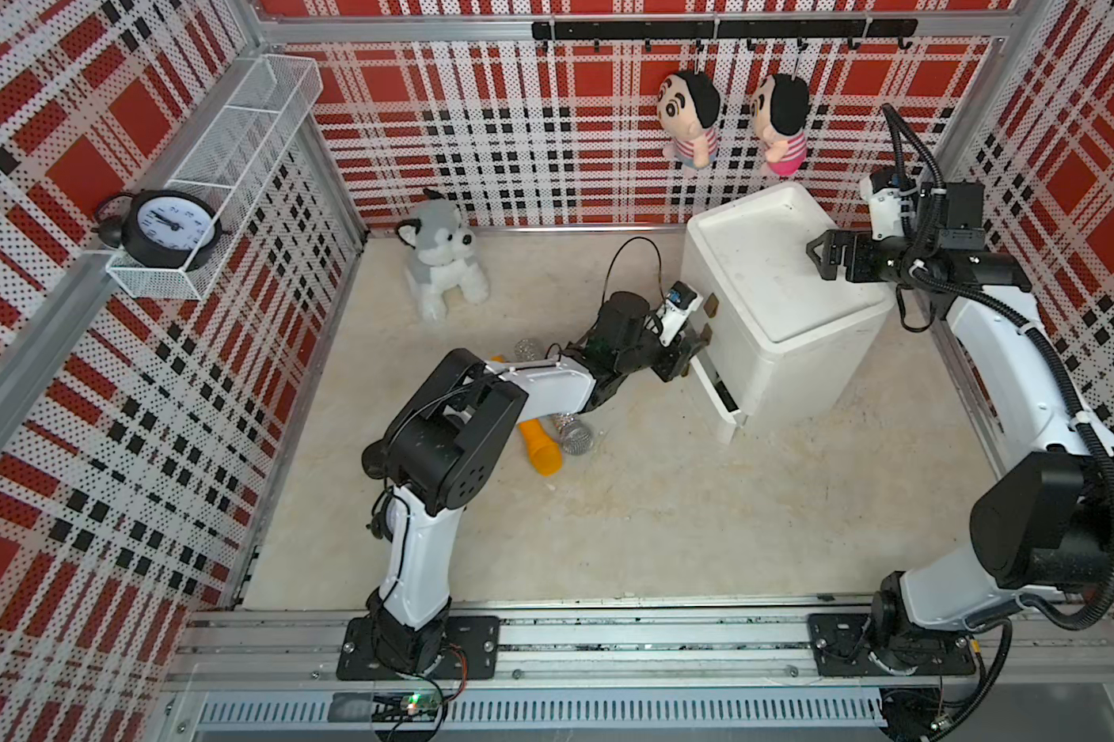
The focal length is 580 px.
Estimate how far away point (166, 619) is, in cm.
73.6
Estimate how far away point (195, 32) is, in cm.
80.3
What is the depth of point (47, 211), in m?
0.585
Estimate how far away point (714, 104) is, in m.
0.961
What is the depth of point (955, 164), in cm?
109.9
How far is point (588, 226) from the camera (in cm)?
126.9
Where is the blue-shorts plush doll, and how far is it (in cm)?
(690, 103), 93.0 cm
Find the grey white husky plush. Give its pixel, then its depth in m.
(438, 268), 1.027 m
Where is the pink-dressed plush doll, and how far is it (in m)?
(779, 107), 0.937 m
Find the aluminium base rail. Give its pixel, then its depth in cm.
(565, 668), 74.0 cm
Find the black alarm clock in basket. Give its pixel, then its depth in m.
(169, 228), 0.649 m
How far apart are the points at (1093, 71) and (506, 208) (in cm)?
101.3
